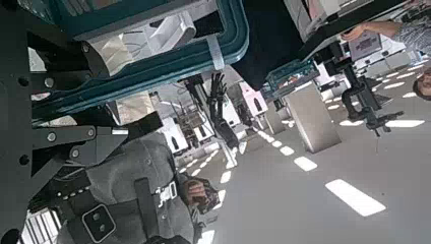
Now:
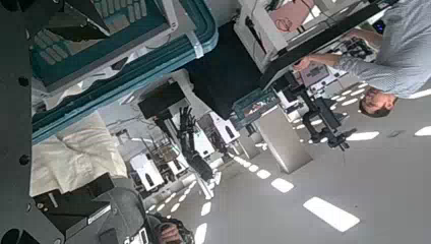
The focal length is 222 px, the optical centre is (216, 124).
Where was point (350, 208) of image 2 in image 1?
[376, 195]
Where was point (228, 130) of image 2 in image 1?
[256, 103]
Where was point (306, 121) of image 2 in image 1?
[347, 98]
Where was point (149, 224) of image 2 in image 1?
[178, 179]
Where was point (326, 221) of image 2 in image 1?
[348, 204]
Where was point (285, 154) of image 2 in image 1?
[312, 133]
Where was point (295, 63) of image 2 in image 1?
[345, 31]
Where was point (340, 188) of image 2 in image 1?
[368, 174]
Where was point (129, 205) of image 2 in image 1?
[161, 159]
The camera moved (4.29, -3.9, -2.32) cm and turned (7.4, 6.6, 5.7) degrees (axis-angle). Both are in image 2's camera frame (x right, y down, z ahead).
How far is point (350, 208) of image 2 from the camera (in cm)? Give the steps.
Same point in image 1: (376, 195)
Lens distortion: small
With the camera's turn undone = (376, 195) rotated by (-7.4, -6.6, -5.7) degrees = (353, 206)
Parallax in x = 353 - 350 = 3 px, too small to triangulate
Depth: about 315.6 cm
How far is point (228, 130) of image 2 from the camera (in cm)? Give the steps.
Same point in image 1: (256, 103)
Lens distortion: small
With the camera's turn undone = (256, 103) rotated by (-7.4, -6.6, -5.7) degrees = (229, 129)
Parallax in x = 229 - 228 = 1 px, too small to triangulate
Depth: about 684.8 cm
